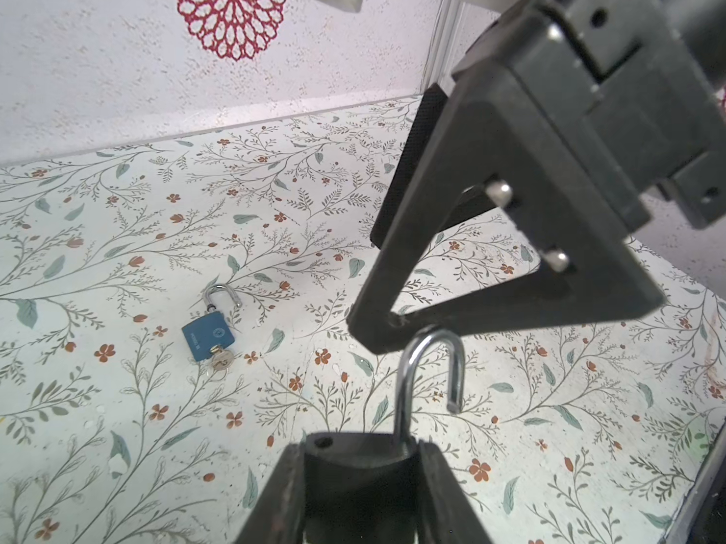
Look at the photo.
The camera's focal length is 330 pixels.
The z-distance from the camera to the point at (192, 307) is 34.2cm.
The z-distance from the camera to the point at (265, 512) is 6.8cm.
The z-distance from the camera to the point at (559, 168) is 6.7cm.
